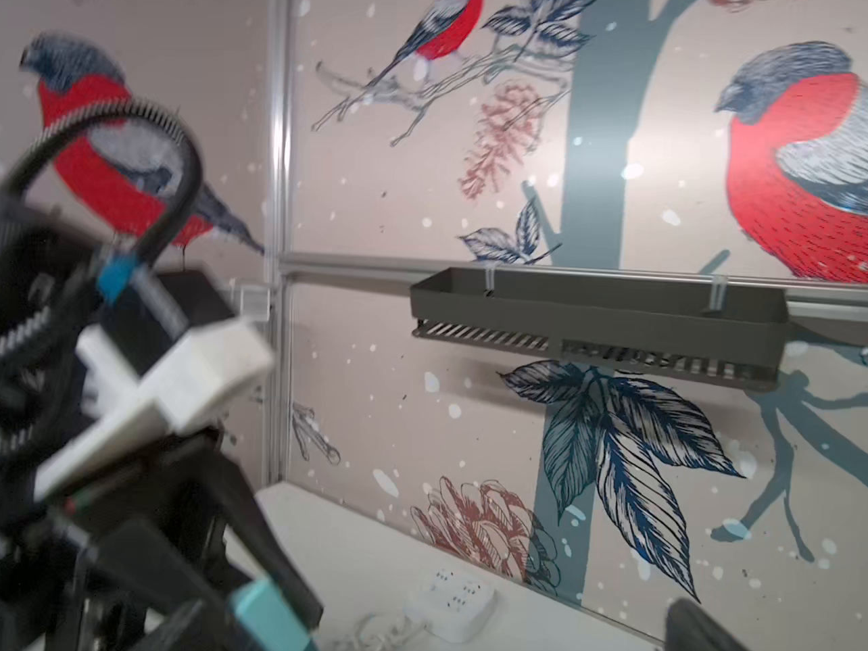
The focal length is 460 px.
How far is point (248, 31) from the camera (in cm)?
80.8
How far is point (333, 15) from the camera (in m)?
0.808
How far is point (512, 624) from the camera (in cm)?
58.0
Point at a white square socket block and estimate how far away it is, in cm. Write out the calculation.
Position in the image: (451, 604)
Edge pixels: (422, 586), (484, 622)
Size in the image = sqrt((484 - 422)^2 + (622 - 586)^2) = 72 px
Physical size: about 8.6 cm
Depth = focal length * physical size / size in the image = 460 * 8.6 / 72 = 54.9 cm
